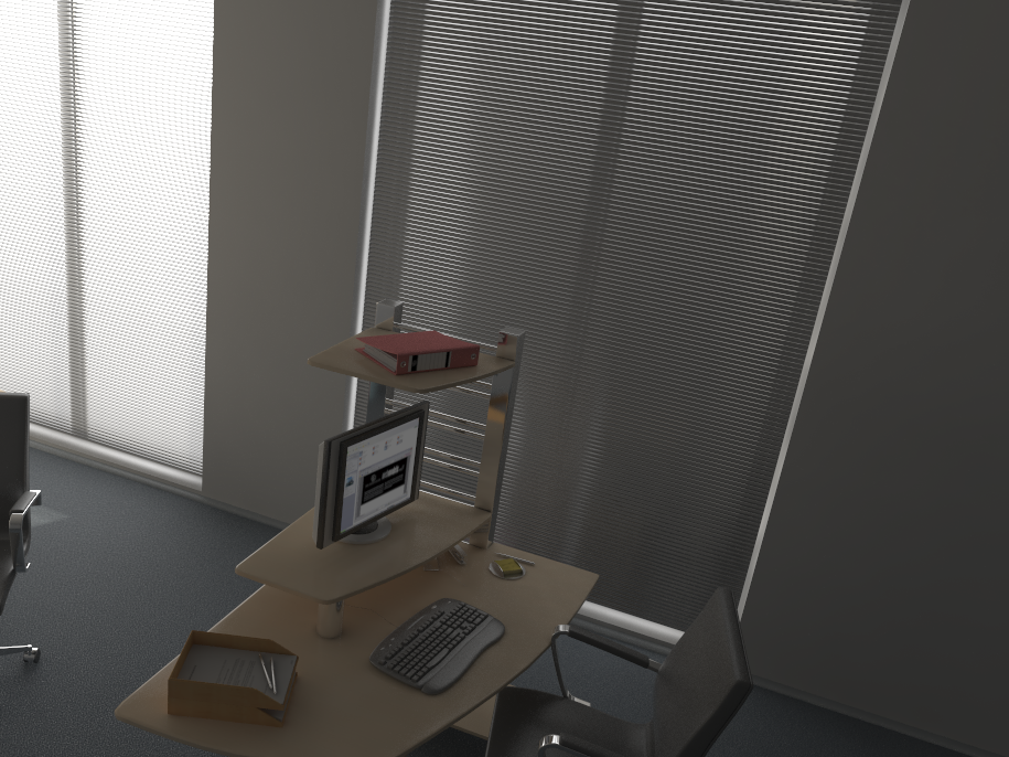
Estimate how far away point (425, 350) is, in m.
3.20
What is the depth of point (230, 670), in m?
2.68
